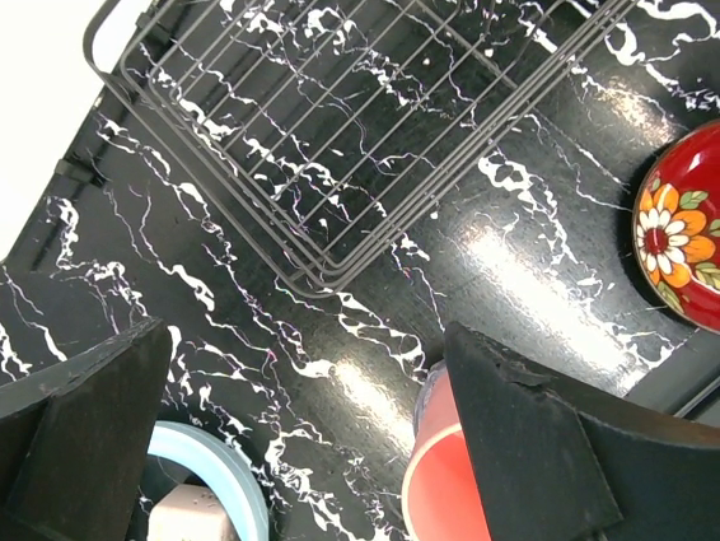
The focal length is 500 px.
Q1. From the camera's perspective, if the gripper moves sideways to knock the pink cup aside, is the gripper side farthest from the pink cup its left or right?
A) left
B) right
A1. A) left

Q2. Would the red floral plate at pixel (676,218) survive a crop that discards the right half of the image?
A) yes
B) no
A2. B) no

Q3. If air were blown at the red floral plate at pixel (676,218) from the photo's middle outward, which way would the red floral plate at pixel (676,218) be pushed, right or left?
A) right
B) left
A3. A) right

